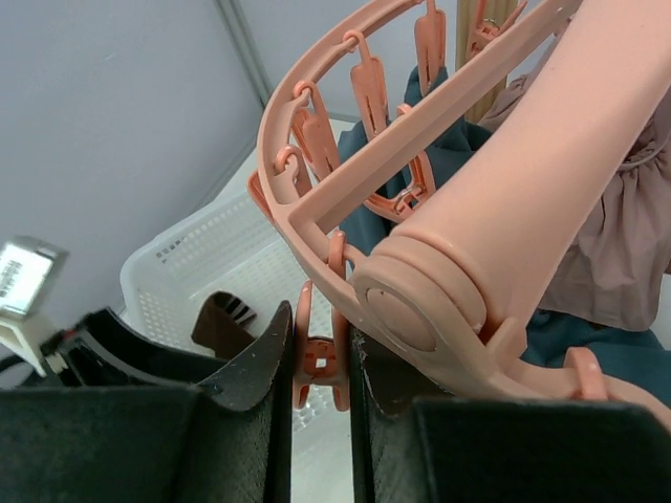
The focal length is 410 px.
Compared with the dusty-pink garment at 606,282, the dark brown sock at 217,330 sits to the left in the photo.
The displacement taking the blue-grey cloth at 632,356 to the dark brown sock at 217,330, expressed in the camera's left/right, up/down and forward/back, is 0.439 metres to the left, 0.003 metres up and 0.125 metres forward.
